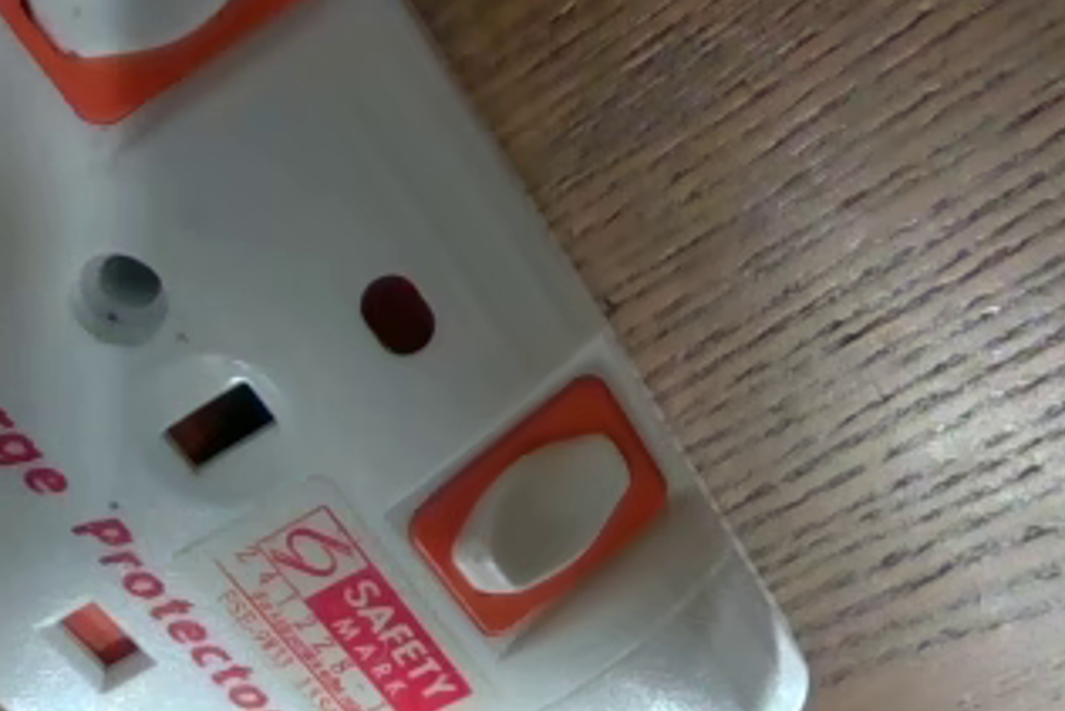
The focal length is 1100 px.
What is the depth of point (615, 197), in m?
0.108
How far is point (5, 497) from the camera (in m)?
0.090
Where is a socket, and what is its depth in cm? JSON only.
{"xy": [278, 449], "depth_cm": 9.0}
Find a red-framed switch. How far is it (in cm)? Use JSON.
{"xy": [527, 503], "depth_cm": 9.5}
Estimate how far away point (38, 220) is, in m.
0.080
